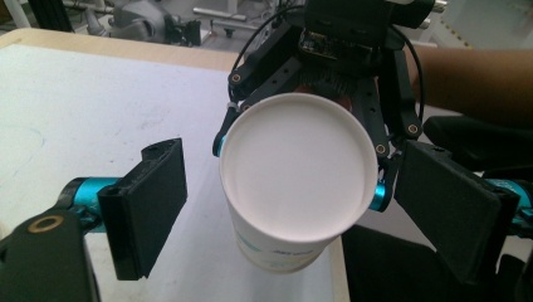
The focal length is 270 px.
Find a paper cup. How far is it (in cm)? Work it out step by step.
Position in the image: (298, 161)
Endpoints: (238, 118), (341, 232)
Span in pixels = sqrt((341 - 238)**2 + (232 - 118)**2) = 154 px
Real span ~ 4.9 cm
Depth = focal length * real span / span in pixels = 270 * 4.9 / 154 = 8.6 cm
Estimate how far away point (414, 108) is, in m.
0.159
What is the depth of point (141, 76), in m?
0.415
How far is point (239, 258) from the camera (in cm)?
22.2
